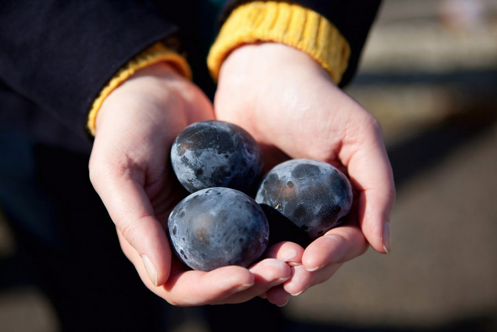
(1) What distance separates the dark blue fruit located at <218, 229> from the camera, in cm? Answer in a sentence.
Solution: The estimated depth of the dark blue fruit located at <218, 229> from the camera is 29.0 cm.
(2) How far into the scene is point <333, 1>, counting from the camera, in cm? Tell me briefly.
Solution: Point <333, 1> appears at a camera distance of 36.3 cm.
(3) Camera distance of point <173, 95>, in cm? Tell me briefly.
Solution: Point <173, 95> lies at roughly 36.8 cm from the camera.
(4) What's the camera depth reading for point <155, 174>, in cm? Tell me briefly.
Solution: The depth of point <155, 174> is 34.1 cm.
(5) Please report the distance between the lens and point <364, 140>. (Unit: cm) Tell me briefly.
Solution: Measured from the camera, point <364, 140> is 33.3 cm away.
